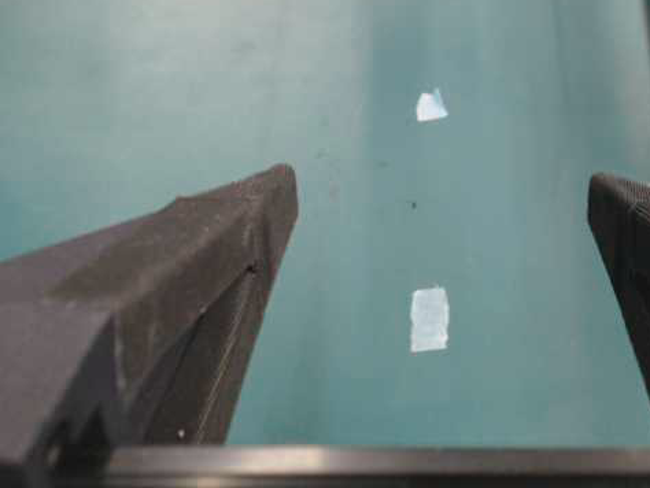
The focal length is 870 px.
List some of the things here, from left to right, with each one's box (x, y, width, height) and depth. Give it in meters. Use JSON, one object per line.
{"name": "white tape piece", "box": [410, 286, 40, 68], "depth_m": 0.237}
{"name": "white tape piece", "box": [416, 88, 32, 34], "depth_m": 0.276}

